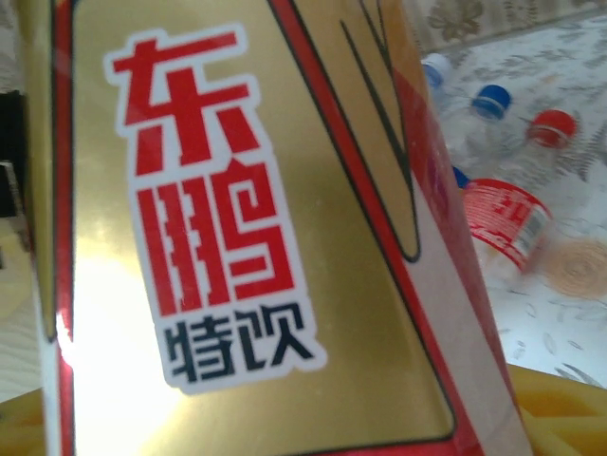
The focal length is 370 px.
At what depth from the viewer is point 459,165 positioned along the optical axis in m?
0.36

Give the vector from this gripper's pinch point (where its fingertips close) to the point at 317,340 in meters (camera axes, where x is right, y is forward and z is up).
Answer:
(0.000, -0.045, 0.021)

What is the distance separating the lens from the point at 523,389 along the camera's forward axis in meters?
0.07

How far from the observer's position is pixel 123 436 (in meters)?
0.04

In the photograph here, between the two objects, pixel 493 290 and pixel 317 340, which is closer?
pixel 317 340

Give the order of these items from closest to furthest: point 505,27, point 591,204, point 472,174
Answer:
point 591,204
point 472,174
point 505,27

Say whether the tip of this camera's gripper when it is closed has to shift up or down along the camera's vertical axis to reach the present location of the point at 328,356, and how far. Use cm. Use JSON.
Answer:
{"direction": "up", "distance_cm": 1.9}

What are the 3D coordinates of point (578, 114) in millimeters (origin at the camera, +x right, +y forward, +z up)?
(232, 313, 97)

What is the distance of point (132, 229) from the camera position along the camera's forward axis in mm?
48

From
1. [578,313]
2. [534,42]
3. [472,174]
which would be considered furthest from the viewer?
[534,42]

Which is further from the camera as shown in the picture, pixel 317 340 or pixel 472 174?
pixel 472 174

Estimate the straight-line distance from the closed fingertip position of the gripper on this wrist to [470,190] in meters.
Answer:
0.22

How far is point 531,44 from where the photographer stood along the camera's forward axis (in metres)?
0.39

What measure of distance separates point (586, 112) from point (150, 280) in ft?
1.25

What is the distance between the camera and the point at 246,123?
51 millimetres

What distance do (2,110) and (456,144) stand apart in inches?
14.12

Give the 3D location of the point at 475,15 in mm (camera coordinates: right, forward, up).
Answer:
(204, 442, 255)

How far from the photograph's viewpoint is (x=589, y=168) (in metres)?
0.28

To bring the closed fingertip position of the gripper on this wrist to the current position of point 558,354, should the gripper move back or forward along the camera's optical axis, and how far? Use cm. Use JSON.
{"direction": "forward", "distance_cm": 14.0}

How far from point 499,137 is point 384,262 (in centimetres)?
35.5

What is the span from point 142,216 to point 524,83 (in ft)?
1.38

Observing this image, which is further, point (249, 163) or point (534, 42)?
point (534, 42)

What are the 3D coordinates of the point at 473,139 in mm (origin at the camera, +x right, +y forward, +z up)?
(165, 364, 87)

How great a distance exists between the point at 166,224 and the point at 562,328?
0.900ft

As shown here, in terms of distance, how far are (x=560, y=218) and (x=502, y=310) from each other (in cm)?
8.3

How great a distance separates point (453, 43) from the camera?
48.3cm

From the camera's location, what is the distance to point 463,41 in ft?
1.56
